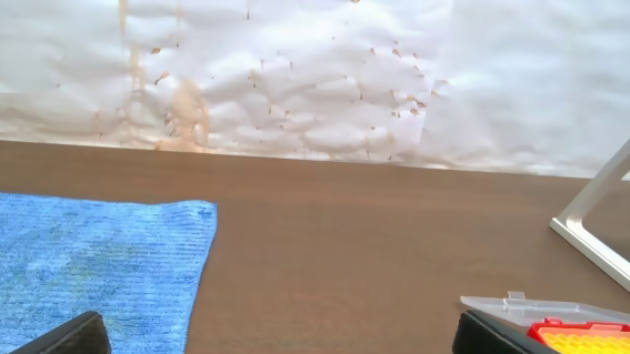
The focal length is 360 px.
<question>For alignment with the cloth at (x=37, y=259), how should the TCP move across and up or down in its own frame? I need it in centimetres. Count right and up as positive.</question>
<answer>[-24.8, -13.6]</answer>
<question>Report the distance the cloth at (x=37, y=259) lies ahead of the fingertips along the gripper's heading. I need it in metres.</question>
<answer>0.206</answer>
